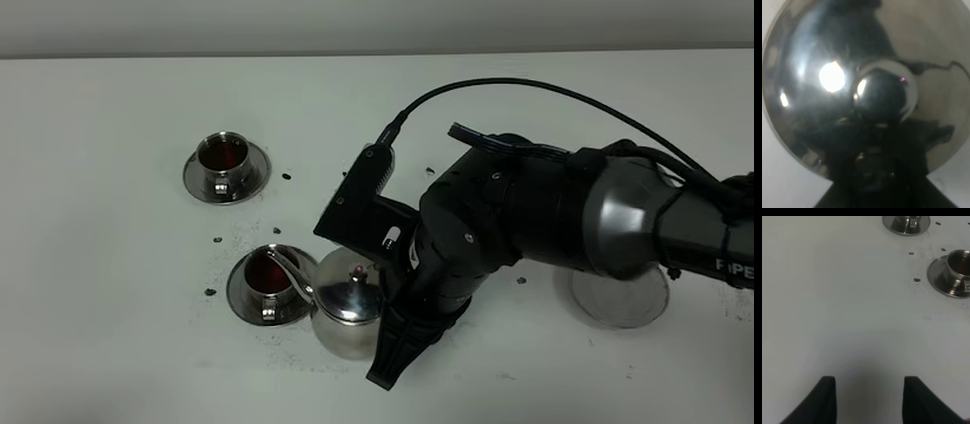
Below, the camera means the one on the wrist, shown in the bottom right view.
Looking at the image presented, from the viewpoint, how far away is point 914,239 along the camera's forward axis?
1.656 feet

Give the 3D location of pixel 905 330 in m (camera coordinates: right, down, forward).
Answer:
(0.060, 0.016, 0.398)

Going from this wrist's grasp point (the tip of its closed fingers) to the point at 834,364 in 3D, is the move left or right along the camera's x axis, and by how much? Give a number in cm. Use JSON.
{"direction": "left", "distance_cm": 4.7}

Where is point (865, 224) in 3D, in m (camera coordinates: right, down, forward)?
(0.000, -0.186, 0.518)

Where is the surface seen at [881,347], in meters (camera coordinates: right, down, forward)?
(0.023, 0.040, 0.381)

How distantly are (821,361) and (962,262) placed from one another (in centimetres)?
27.9

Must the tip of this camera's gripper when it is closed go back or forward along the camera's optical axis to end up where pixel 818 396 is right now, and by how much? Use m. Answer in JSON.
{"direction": "back", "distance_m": 0.025}

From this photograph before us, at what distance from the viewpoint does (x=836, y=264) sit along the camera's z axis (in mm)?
459

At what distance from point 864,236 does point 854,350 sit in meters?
0.237

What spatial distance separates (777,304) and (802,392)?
5.76 inches

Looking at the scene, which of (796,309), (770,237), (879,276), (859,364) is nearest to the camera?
(859,364)

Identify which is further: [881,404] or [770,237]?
[770,237]

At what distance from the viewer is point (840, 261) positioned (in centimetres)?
46.4

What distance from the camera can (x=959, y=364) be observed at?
0.375 metres

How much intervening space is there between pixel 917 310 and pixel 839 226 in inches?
9.07

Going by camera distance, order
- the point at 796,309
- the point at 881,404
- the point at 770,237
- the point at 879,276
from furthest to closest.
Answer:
the point at 770,237
the point at 879,276
the point at 796,309
the point at 881,404

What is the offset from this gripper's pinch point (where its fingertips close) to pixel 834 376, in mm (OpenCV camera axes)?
(-44, 45, 231)

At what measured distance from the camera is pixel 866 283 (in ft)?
1.447

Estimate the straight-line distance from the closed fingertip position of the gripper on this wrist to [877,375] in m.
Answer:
0.241

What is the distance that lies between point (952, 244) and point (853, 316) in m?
0.250

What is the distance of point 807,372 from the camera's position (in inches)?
13.98

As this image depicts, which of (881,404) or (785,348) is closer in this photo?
(881,404)

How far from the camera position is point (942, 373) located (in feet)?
1.205

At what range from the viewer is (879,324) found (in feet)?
1.317

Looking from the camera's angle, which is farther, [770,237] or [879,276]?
[770,237]

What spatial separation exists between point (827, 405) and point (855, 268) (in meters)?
0.378

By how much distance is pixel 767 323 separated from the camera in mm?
389
